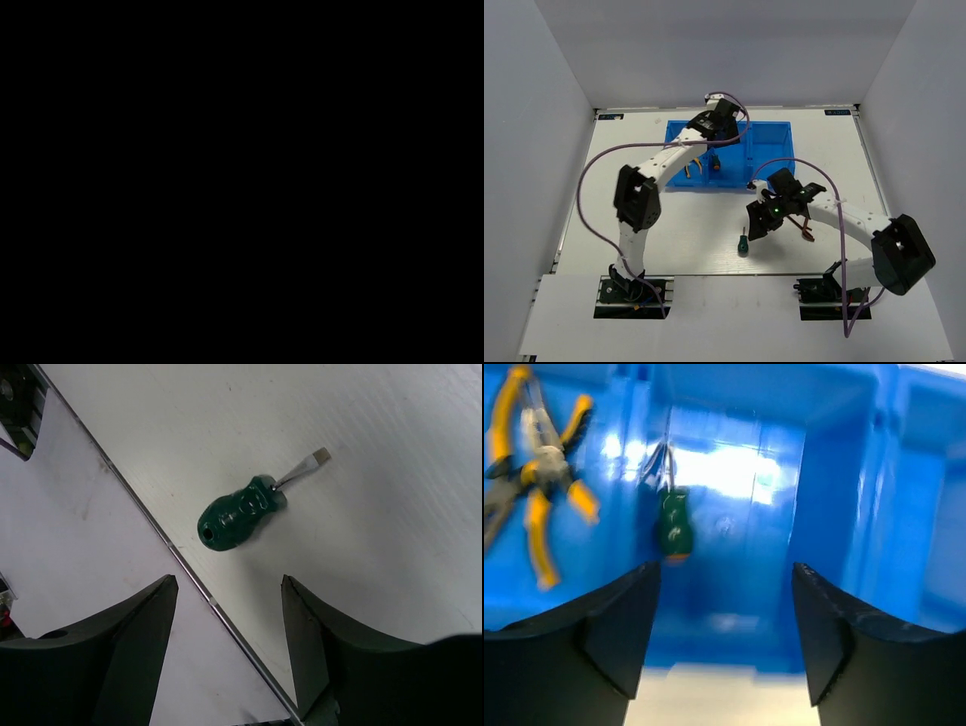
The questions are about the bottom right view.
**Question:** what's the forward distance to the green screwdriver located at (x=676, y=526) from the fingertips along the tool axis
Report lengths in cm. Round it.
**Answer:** 9

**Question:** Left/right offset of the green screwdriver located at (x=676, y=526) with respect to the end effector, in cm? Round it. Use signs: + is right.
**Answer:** -4

